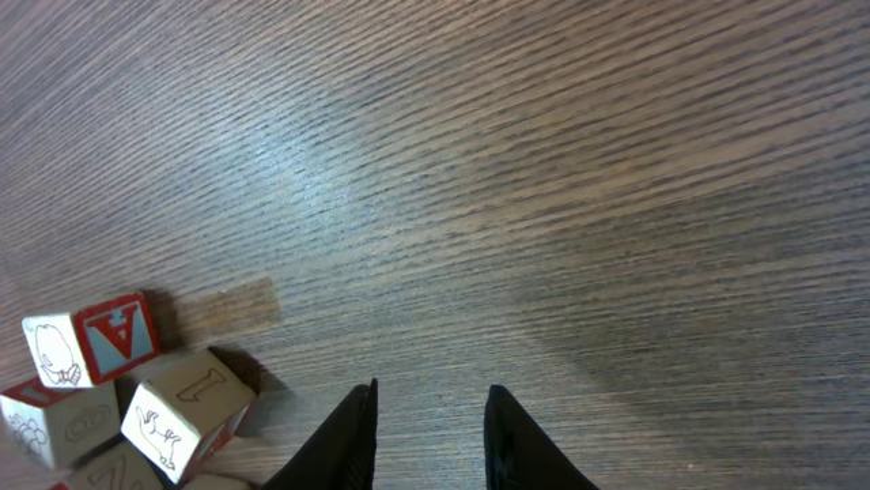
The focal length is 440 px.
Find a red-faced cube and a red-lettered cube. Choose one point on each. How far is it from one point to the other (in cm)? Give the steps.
Red-faced cube: at (91, 342), depth ≈ 16.3 cm
Red-lettered cube: at (192, 402), depth ≈ 15.6 cm
Difference across the image ≈ 4.6 cm
Depth difference = 16.3 - 15.6 = 0.7 cm
Distance = √(difference across the image² + depth difference²) = √(4.6² + 0.7²) = 4.7 cm
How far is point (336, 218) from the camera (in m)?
0.14
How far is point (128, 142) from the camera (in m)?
0.17
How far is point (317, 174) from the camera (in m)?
0.14
